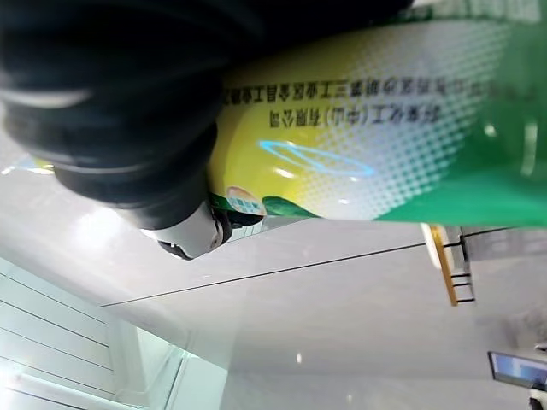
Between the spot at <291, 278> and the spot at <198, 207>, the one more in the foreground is the spot at <198, 207>.
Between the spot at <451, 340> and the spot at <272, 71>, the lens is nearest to the spot at <272, 71>.
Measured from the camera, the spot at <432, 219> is 8.8 centimeters away.
